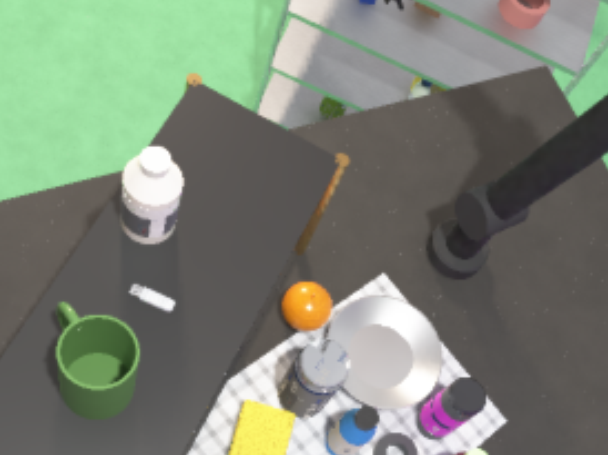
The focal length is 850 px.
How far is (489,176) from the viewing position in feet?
4.709

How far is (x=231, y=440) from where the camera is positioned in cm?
111.6

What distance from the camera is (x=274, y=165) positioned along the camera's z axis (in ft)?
3.441

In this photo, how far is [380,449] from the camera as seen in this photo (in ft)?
3.740

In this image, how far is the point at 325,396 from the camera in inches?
42.00

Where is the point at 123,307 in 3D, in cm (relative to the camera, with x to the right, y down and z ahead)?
(-19.3, 8.6, 91.7)

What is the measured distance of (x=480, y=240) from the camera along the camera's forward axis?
1.249 metres

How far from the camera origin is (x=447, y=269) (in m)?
1.301

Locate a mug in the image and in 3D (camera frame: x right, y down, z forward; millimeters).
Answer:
[96,362], at (-214, 140, 877)

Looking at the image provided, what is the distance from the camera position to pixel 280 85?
102.22 inches
